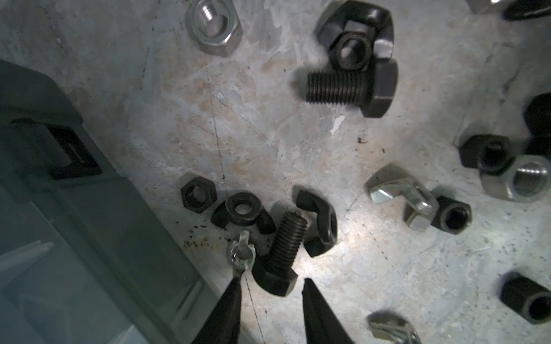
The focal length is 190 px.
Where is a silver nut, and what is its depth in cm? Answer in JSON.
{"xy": [217, 29], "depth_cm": 10.8}
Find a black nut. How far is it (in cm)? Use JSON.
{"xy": [198, 191], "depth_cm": 12.0}
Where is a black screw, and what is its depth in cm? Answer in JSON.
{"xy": [274, 275], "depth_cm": 10.4}
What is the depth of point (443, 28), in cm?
10.3
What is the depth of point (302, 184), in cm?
11.8
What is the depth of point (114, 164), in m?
0.12
